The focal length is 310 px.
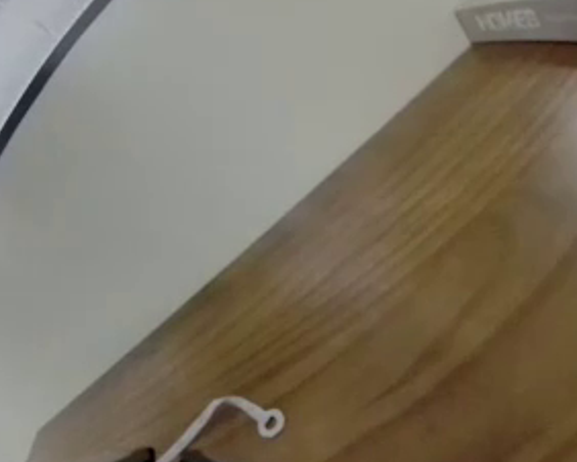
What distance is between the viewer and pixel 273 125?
293 mm

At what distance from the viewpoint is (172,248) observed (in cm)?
29.9

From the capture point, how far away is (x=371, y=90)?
12.19 inches

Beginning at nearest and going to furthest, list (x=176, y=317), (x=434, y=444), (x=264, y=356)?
(x=434, y=444) < (x=264, y=356) < (x=176, y=317)

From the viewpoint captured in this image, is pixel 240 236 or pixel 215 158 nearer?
pixel 215 158

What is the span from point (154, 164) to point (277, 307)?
17.2 cm

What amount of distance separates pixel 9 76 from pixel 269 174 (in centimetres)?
496.8

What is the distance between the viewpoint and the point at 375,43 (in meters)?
0.297

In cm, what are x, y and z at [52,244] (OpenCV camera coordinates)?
(-24.1, 0.4, 25.6)

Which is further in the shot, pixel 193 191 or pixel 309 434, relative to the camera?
pixel 193 191

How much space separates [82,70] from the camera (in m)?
0.225

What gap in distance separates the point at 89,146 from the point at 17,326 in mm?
250

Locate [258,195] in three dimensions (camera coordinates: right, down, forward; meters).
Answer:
(-0.028, -0.035, 0.309)

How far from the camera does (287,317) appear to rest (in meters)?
0.206

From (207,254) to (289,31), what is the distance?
22.6cm

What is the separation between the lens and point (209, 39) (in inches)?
9.98

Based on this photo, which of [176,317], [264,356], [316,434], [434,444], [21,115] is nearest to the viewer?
[434,444]

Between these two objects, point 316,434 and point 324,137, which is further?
point 324,137

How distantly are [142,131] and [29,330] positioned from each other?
11.14 inches

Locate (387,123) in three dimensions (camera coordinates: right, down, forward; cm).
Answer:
(10.0, -10.5, 31.9)

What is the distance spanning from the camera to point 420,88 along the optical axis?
32.3cm

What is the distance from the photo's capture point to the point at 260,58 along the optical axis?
10.69 inches

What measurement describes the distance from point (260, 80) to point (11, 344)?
43.2 centimetres
